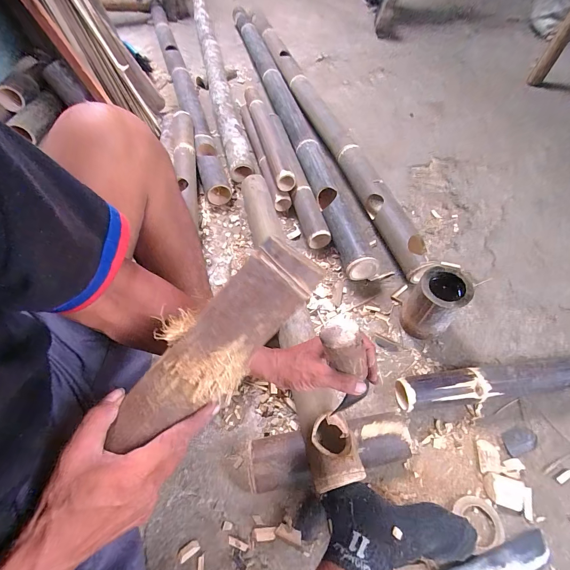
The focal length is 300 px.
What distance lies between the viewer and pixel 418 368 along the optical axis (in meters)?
0.633

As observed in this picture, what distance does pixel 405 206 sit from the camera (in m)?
0.916

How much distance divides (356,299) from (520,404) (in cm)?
37.3

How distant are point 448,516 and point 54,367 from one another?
570 mm

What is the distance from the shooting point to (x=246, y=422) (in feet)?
1.929

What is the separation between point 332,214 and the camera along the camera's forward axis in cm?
77.4

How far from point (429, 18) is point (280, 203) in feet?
4.336

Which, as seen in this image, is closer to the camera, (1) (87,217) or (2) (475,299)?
(1) (87,217)

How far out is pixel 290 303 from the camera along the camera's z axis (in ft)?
0.906

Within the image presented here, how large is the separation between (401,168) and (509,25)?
3.840 ft

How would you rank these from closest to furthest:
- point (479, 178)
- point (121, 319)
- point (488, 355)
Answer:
point (121, 319)
point (488, 355)
point (479, 178)

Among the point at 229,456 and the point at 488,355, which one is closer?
the point at 229,456

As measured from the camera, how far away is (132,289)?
1.099ft

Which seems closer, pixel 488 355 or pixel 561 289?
pixel 488 355

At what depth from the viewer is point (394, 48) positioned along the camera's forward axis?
1.439 metres

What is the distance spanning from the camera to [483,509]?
0.507 meters

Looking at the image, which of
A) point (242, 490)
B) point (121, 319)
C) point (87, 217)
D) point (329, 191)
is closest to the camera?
point (87, 217)

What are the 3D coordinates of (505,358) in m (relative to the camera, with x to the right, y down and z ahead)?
(0.467, 0.157, 0.641)

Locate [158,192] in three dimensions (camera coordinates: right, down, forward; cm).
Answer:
(-16.0, -11.6, 38.2)

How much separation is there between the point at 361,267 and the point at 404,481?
1.381 feet

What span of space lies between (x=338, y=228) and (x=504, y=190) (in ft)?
1.907

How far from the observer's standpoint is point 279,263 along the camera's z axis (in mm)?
265

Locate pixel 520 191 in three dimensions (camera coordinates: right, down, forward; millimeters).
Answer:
(724, -288, 928)
